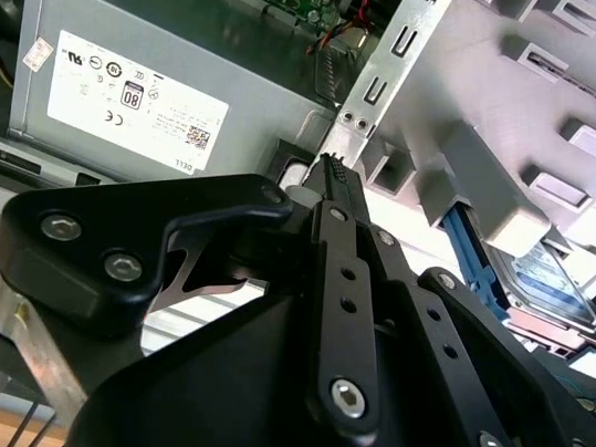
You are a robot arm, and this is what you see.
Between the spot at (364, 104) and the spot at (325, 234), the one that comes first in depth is the spot at (325, 234).
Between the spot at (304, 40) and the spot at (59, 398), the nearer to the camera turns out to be the spot at (59, 398).
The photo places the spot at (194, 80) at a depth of 0.194m.
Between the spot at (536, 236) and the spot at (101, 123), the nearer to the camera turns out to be the spot at (101, 123).
